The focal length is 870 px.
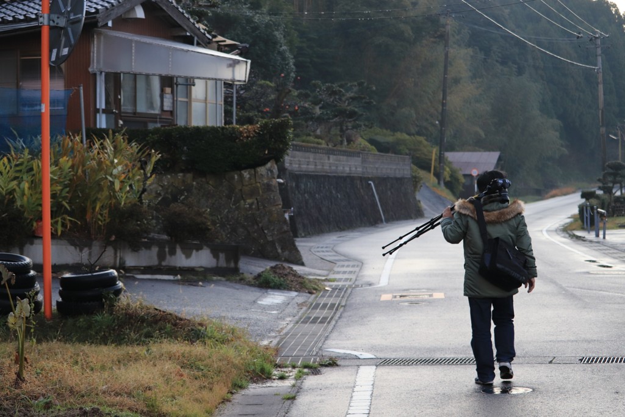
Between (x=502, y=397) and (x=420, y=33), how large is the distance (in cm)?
7396

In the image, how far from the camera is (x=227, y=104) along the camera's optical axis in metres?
39.1

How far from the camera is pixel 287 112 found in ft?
152

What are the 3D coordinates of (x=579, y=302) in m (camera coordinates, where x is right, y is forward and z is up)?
(3.84, 12.56, -1.35)

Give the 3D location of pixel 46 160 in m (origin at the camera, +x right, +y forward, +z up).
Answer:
(-2.79, 9.15, 0.51)

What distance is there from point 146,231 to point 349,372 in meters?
7.60

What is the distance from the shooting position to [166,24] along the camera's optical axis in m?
25.7

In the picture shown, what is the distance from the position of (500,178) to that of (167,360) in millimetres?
3241

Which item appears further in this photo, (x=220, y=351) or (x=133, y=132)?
(x=133, y=132)

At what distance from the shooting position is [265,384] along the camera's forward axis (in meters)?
7.71

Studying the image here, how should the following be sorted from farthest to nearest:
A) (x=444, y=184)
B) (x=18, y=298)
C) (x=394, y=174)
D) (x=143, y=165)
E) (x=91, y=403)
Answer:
(x=444, y=184), (x=394, y=174), (x=143, y=165), (x=18, y=298), (x=91, y=403)

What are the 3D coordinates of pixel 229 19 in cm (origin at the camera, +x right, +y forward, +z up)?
(-511, 5400, 1166)

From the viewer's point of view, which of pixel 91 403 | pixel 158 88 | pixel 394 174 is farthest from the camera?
pixel 394 174

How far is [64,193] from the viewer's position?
14.1 meters

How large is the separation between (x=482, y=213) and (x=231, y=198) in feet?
44.9

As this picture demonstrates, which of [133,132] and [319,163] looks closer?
[133,132]

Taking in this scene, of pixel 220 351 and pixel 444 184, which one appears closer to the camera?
pixel 220 351

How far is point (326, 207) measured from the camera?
125 feet

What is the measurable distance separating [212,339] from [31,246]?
6165mm

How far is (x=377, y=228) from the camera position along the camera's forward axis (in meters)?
42.5

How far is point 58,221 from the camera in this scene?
1403cm

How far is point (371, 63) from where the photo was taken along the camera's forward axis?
77.6 meters

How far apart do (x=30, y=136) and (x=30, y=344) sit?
976 cm
